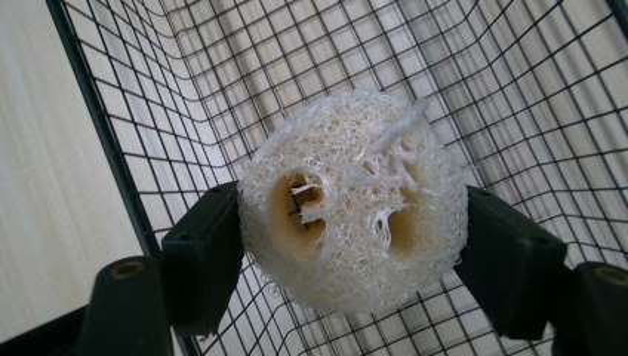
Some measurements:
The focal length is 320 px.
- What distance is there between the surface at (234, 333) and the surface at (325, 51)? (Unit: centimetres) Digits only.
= 15.8
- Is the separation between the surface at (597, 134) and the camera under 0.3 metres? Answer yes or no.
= yes
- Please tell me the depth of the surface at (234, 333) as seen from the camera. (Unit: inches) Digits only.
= 6.8
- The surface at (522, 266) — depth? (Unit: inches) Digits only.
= 2.5
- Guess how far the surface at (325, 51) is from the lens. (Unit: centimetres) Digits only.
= 17.0
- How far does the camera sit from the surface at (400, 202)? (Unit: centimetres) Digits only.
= 7.3
